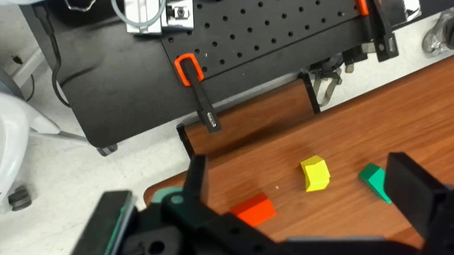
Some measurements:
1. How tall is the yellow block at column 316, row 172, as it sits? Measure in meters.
About 0.047 meters
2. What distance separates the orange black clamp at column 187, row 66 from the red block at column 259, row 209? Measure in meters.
About 0.229 meters
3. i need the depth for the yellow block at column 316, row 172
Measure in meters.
About 0.482 meters
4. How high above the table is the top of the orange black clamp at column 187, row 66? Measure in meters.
About 0.016 meters
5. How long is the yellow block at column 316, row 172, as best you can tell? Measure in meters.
About 0.052 meters
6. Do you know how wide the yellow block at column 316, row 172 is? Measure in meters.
About 0.034 meters
